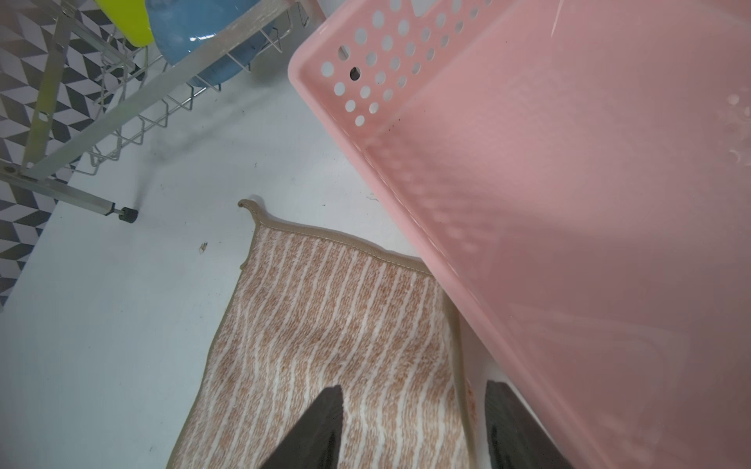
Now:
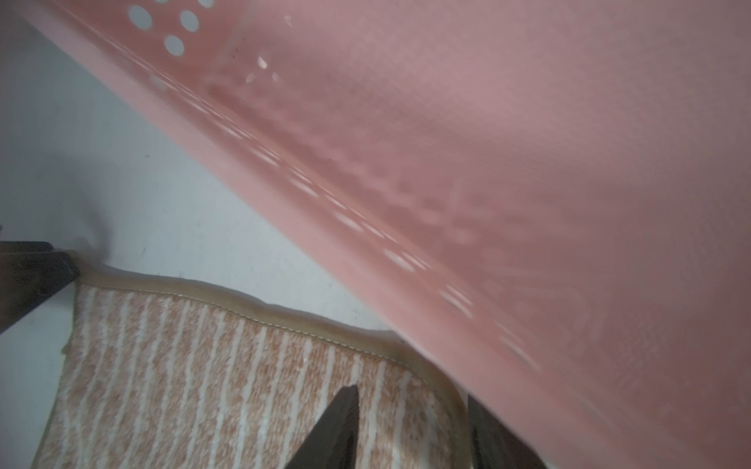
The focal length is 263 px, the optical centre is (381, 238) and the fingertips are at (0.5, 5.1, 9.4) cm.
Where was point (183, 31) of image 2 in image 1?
[368, 113]
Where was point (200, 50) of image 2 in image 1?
[371, 124]
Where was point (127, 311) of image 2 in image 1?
[289, 244]
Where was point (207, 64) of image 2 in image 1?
[372, 132]
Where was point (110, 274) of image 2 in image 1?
[279, 221]
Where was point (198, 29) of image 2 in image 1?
[375, 112]
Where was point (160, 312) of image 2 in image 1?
[312, 247]
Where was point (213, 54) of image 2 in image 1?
[378, 126]
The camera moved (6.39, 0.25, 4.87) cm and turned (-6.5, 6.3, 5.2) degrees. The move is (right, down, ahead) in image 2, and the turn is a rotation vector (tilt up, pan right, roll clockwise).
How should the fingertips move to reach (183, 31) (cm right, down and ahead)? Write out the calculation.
In image 1: (368, 113)
Lens distortion: small
Corrected for the turn = (368, 113) rotated by (6.5, -6.3, -5.2) degrees = (323, 75)
Shift in x = 323 - 183 = 140 px
Pixels from centre = 323 - 381 = -58 px
Depth = (focal length × move right - pixels from centre × move ahead) / shift = (263 × 6.39 - (-58) × 4.87) / 140 = (1680.57 - (-282.46)) / 140 = 1963.03 / 140 = 14.0 cm
Right of the camera ≈ -10.6 cm
Down from the camera ≈ -10.3 cm
From the fingertips = (right, down, depth) - fingertips = (-10.6, -10.3, 14.0) - (0.5, 5.1, 9.4) = (-11.1, -15.4, 4.6) cm
Would the fingertips close on that exact spot? no
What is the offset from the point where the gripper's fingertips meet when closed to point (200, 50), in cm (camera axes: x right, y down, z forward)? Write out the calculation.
In image 1: (371, 124)
Lens distortion: small
Corrected for the turn = (371, 124) rotated by (6.5, -6.3, -5.2) degrees = (328, 88)
Shift in x = 328 - 200 = 128 px
Pixels from centre = 328 - 381 = -53 px
Depth = (focal length × move right - pixels from centre × move ahead) / shift = (263 × 6.39 - (-53) × 4.87) / 128 = (1680.57 - (-258.11)) / 128 = 1938.68 / 128 = 15.1 cm
Right of the camera ≈ -10.4 cm
Down from the camera ≈ -10.1 cm
From the fingertips = (right, down, depth) - fingertips = (-10.4, -10.1, 15.1) - (0.5, 5.1, 9.4) = (-10.9, -15.2, 5.7) cm
Would the fingertips close on that exact spot? no
